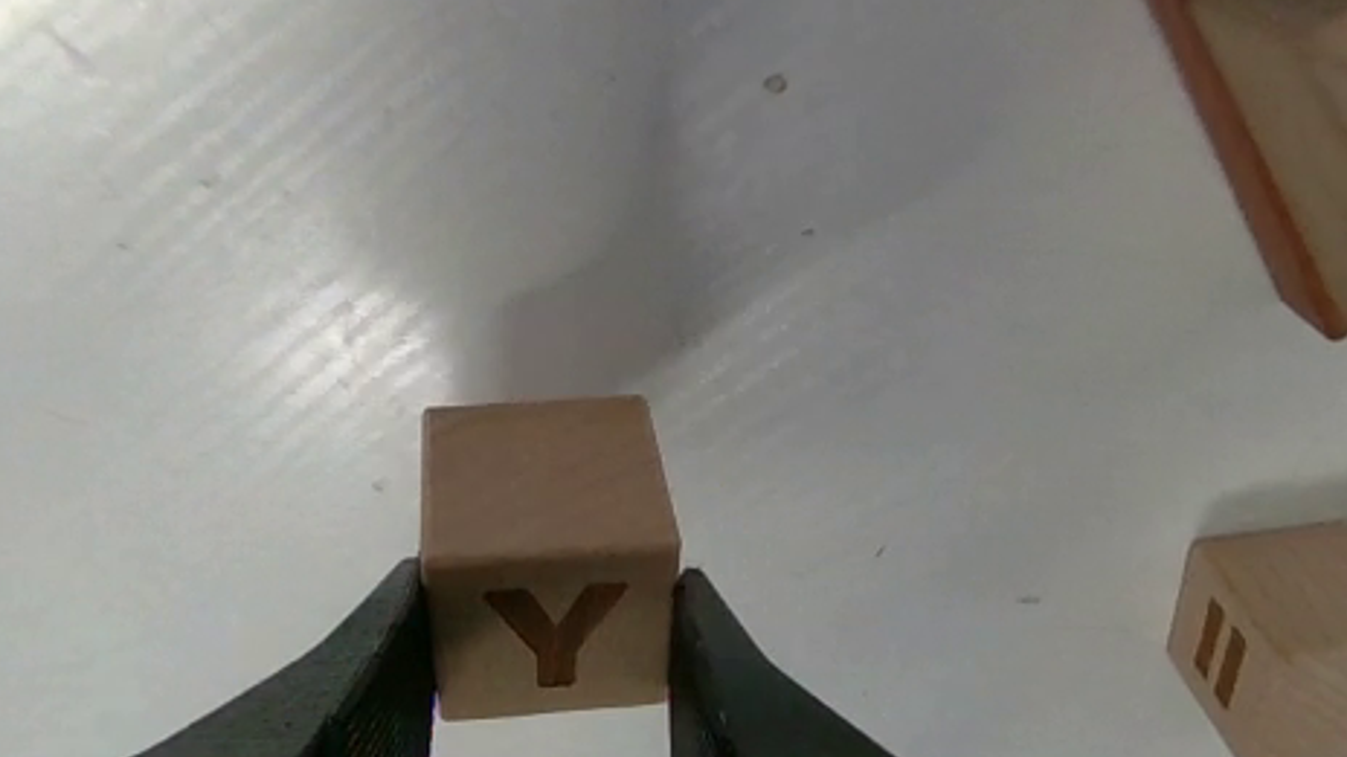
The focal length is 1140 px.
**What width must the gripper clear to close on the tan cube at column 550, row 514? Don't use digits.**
Three centimetres.

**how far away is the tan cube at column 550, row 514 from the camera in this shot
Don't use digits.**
Fourteen centimetres.

